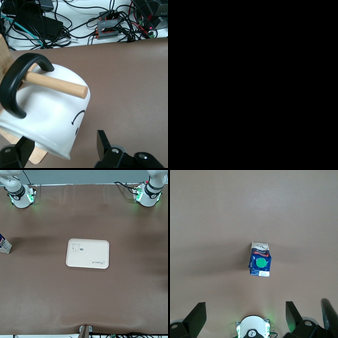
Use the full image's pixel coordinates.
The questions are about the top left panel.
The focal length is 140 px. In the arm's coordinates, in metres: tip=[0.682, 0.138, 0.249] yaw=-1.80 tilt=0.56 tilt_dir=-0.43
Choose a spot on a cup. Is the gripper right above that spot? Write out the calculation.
Cup: pixel (47, 118)
Where the gripper would land: (65, 139)
Gap right in the picture ≈ -0.019 m
Gap up in the picture ≈ 0.016 m
Picture right, in the arm's axes = (cos(yaw), sin(yaw)) = (cos(-1.80), sin(-1.80)) = (-0.227, -0.974)
Picture up, in the arm's axes = (-sin(yaw), cos(yaw)) = (0.974, -0.227)
Move = gap right × picture right + gap up × picture up = -0.019 × (-0.227, -0.974) + 0.016 × (0.974, -0.227) = (0.020, 0.015) m
Goal = tip + move = (0.682, 0.138) + (0.020, 0.015) = (0.702, 0.153) m
Length of the move = √(0.020² + 0.015²) = 0.025 m
Lined up (within 0.02 m)? 0.025 ≥ 0.02, so no
